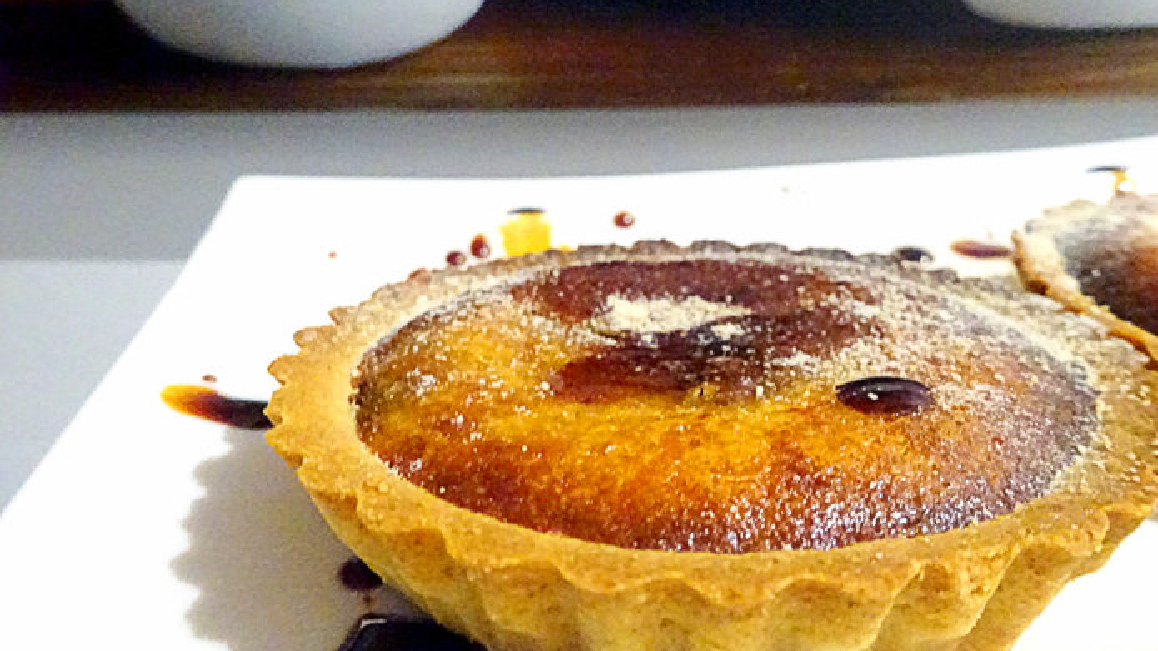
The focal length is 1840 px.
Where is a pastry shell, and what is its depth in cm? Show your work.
Location: (702, 590)
Edges: (315, 503), (1115, 543)
Apparent span = √((1115 - 315)² + (543 - 503)²) = 801 px
Real span ≈ 8.6 cm
Depth = focal length · real span / apparent span = 1840 · 8.6 / 801 = 19.8 cm
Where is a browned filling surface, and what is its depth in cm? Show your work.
Location: (720, 403)
Edges: (355, 398), (1095, 413)
Apparent span = √((1095 - 355)² + (413 - 398)²) = 740 px
Real span ≈ 8.6 cm
Depth = focal length · real span / apparent span = 1840 · 8.6 / 740 = 21.4 cm
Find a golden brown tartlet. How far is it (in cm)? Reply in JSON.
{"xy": [722, 463], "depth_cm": 20.3}
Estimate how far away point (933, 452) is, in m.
0.21
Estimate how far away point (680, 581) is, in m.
0.19
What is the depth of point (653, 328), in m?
0.23
